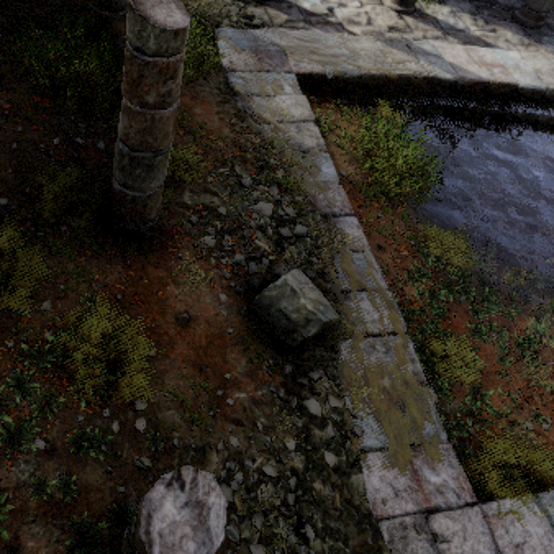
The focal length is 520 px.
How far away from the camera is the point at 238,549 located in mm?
4443

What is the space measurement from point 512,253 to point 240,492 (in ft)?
20.2

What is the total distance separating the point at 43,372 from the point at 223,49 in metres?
6.90

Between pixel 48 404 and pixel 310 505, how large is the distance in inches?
100

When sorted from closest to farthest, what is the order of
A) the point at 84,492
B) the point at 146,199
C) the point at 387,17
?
the point at 84,492, the point at 146,199, the point at 387,17

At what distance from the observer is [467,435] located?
632cm

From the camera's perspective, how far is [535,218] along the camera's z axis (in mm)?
9669

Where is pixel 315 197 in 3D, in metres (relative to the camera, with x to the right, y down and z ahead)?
(0.49, -1.16, 7.76)

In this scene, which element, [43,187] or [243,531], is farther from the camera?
[43,187]

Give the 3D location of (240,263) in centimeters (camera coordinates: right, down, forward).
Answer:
(-48, -18, 626)

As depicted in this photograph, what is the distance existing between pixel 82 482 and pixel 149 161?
290cm

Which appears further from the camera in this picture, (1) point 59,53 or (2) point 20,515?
(1) point 59,53

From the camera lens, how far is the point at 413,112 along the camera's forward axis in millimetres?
10416

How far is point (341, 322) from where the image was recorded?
6317 mm

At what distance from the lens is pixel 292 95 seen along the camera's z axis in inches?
349

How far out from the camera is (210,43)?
855cm

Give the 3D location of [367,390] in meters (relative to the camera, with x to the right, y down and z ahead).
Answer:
(0.91, 1.21, 5.96)

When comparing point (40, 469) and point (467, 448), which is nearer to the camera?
point (40, 469)

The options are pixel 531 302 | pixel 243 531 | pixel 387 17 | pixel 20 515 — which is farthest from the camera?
pixel 387 17

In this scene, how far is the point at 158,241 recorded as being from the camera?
5.92 m

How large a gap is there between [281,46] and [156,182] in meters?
5.58

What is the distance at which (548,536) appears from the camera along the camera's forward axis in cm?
572

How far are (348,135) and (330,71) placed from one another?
1.50 m
